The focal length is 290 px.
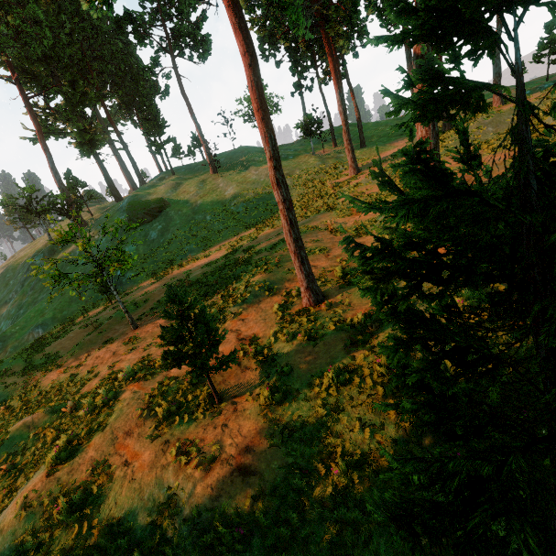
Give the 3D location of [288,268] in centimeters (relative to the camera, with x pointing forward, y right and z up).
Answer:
(1527, 53, 48)

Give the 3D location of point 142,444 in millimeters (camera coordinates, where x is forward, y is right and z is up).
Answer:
(7899, -3656, -4499)

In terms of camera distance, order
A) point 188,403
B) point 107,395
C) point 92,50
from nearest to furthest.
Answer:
point 188,403 < point 107,395 < point 92,50

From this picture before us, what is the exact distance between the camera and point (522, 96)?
1.91m

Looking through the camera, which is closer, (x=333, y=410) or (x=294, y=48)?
(x=333, y=410)

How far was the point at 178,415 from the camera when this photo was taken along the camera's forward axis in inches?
331

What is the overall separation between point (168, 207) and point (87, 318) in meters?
19.7

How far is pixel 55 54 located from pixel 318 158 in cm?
4704

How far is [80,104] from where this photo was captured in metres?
50.6

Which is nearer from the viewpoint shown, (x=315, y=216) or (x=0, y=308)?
(x=315, y=216)

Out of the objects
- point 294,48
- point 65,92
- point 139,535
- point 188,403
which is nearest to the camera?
point 139,535

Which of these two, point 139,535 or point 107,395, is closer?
point 139,535

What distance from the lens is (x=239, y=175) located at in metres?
43.5

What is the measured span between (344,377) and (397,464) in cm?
460

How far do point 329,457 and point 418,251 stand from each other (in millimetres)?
4792

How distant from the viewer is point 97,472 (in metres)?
7.58

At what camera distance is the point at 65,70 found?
166 ft

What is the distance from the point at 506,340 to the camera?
5.72 m

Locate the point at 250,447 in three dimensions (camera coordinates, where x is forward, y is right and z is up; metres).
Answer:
(6.49, -0.61, -3.76)

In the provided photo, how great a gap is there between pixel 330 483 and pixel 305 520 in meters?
0.73

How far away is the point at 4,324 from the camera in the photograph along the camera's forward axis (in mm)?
39227

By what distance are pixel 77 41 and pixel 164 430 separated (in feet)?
234

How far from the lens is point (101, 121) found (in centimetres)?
6788
